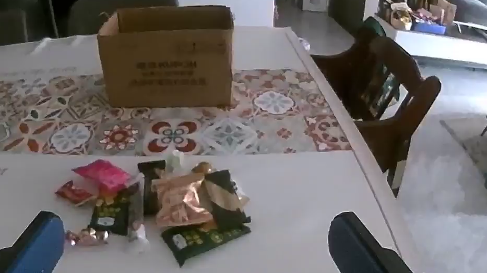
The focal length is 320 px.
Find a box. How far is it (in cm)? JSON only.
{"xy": [164, 57], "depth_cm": 53.1}
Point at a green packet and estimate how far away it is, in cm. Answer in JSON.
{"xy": [187, 242], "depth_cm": 34.2}
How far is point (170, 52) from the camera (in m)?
0.526
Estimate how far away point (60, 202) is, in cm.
40.7
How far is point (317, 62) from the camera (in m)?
0.845
